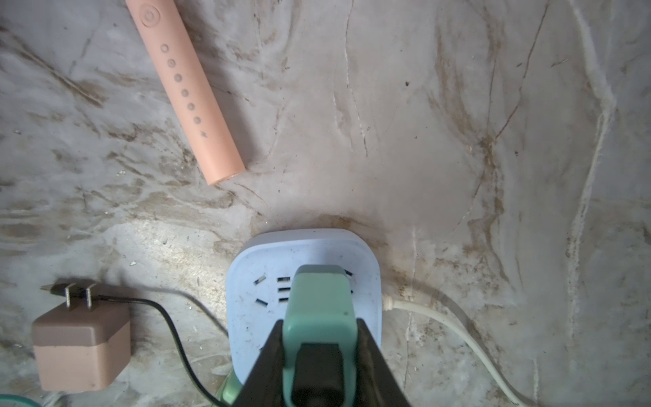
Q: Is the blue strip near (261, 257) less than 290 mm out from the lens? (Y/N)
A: Y
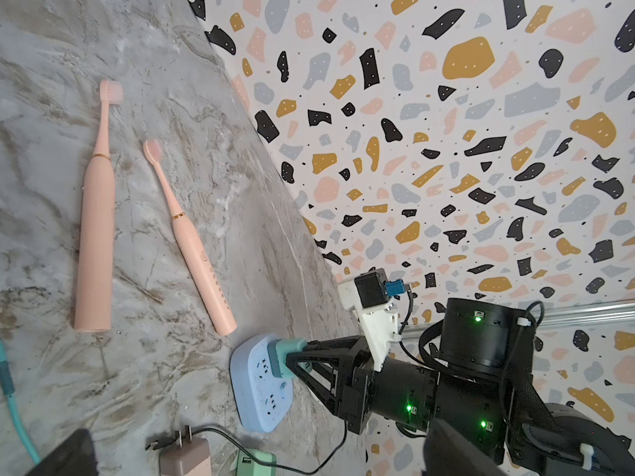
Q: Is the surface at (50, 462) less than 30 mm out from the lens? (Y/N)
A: N
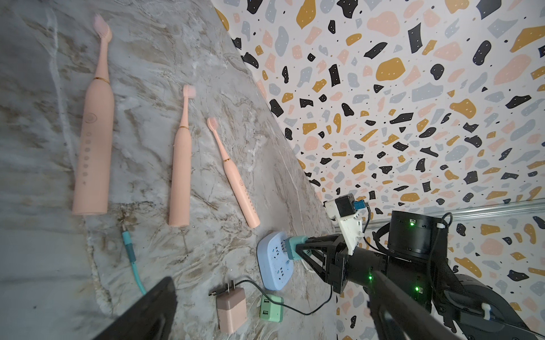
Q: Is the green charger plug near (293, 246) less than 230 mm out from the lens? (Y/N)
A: N
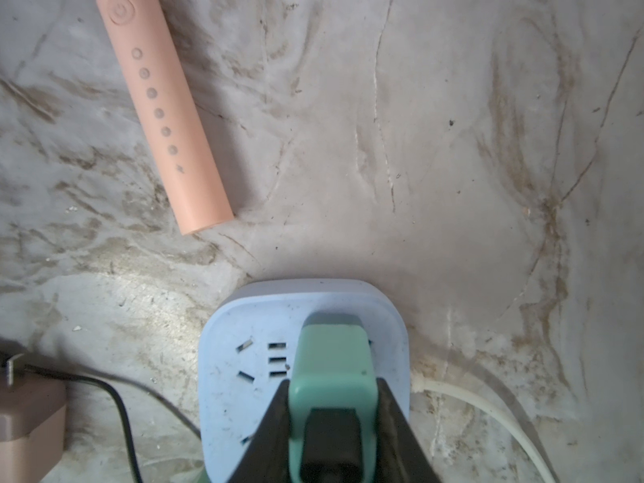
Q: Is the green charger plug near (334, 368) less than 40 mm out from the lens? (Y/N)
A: N
